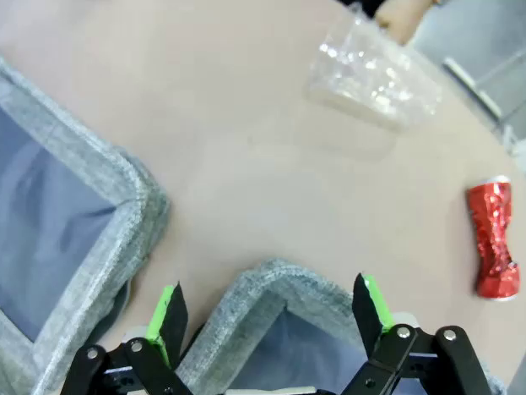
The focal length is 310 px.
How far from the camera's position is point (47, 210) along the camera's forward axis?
0.220 m

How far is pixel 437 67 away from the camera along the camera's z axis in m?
1.385

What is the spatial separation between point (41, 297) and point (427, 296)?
356 mm

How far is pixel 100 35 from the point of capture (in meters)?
0.260

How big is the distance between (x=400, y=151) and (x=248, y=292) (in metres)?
0.206

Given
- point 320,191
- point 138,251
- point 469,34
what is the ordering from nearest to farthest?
1. point 138,251
2. point 320,191
3. point 469,34

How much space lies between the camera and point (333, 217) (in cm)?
26.3

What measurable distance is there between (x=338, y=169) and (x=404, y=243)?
0.094 meters

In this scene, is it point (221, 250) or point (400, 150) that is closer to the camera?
point (221, 250)

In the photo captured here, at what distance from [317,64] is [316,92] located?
33mm

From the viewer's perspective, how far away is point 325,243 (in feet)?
0.847

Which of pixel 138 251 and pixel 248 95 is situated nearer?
pixel 138 251

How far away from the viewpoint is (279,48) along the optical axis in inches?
11.18

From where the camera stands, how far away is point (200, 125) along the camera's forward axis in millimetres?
259

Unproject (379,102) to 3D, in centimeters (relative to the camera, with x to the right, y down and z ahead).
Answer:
(11.8, -9.6, 29.0)

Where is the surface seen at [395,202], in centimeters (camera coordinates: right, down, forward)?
(12.5, 0.4, 27.5)

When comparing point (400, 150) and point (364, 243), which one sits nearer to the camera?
point (364, 243)

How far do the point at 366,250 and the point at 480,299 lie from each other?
0.166m

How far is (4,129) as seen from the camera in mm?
222

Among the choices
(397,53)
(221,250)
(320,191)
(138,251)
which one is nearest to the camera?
(138,251)

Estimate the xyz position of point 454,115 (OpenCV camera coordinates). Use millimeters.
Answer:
(225, -98, 307)

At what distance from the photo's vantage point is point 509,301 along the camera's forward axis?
28.2cm

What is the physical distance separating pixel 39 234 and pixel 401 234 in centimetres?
32.8
